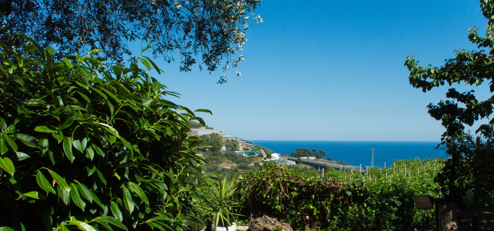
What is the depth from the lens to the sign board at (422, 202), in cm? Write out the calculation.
Opposite edges: (414, 201), (433, 201)
Actual size across the line of sight ~ 26.8 cm
Size in the image = 433 - 414 = 19 px
Focal length ~ 250 px
Depth = focal length * actual size / size in the image = 250 * 26.8 / 19 = 352.6 cm
